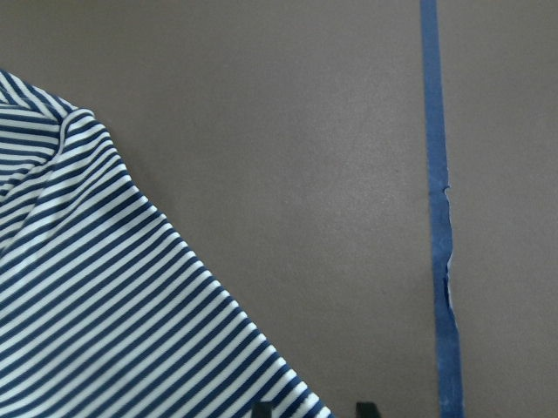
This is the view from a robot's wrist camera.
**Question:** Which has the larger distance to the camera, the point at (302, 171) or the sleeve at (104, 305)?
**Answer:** point at (302, 171)

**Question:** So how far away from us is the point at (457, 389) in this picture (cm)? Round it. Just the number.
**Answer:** 16

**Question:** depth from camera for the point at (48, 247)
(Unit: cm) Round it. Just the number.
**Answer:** 18

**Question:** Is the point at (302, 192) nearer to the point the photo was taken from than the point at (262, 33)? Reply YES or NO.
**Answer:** YES

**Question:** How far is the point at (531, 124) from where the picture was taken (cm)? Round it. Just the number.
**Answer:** 22

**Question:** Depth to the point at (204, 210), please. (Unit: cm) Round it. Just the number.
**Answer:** 20

